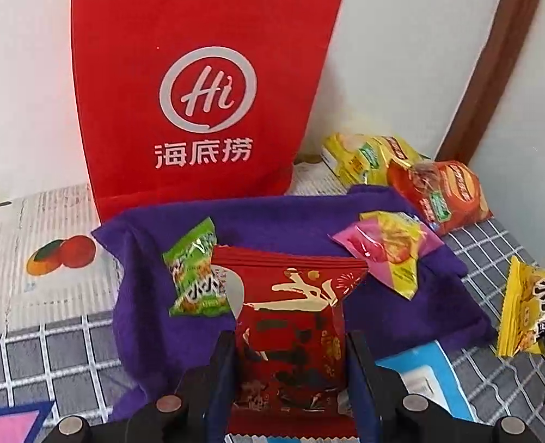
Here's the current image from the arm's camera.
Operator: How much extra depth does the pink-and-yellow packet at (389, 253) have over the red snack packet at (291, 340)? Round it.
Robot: 23 cm
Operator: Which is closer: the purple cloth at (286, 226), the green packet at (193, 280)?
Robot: the green packet
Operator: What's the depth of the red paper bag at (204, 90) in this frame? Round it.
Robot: 27 cm
